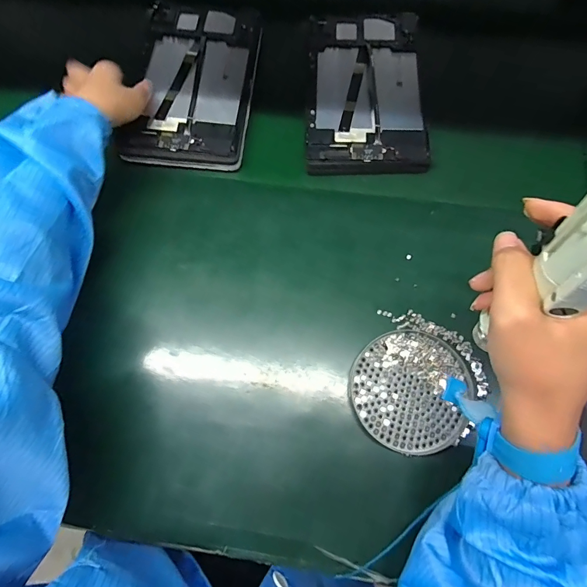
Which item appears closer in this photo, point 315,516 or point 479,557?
point 479,557

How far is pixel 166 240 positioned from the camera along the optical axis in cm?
43.2

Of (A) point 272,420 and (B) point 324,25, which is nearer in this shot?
(A) point 272,420

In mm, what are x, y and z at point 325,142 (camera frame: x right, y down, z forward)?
(39, -186, 448)

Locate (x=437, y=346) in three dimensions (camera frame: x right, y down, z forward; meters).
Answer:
(0.147, 0.054, 0.373)

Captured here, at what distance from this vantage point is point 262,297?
0.419 m

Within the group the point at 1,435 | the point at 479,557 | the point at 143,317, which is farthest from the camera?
the point at 143,317

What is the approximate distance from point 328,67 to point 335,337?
35.6 cm

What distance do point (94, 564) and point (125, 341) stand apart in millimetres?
201

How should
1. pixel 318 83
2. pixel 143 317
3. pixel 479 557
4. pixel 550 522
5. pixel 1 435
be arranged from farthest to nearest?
pixel 318 83
pixel 143 317
pixel 479 557
pixel 1 435
pixel 550 522

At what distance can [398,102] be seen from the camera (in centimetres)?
46.4

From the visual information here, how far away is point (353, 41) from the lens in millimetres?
493

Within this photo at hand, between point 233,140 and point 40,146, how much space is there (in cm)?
20.5

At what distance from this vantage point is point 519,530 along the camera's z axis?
224mm

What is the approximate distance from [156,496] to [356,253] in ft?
1.061

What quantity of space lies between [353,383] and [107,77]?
0.426m

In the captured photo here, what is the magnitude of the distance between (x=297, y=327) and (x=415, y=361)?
0.420 ft

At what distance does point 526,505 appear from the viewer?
8.73 inches

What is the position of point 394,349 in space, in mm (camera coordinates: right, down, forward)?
(103, 57, 376)

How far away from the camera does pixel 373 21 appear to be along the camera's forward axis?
1.641ft

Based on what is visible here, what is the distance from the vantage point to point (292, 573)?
394 mm

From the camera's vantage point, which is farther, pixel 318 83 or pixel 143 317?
pixel 318 83

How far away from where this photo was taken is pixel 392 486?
1.183 feet
